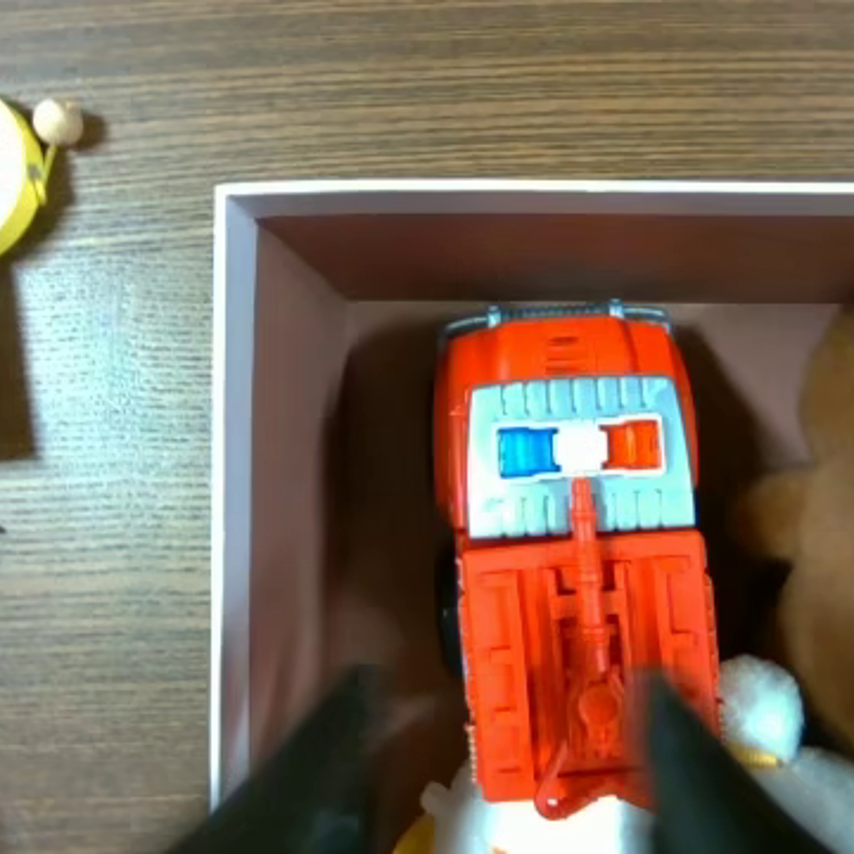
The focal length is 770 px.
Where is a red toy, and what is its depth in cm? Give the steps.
Pixel: (582, 606)
Edge pixels: (547, 310), (598, 796)
Span in pixels = √((598 − 547)² + (796 − 310)²) = 489 px
Physical span ≈ 8.8 cm
Depth = focal length × physical span / span in pixels = 770 × 8.8 / 489 = 13.9 cm
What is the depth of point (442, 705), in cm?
20.4
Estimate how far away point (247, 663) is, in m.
0.12
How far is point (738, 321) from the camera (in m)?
0.20
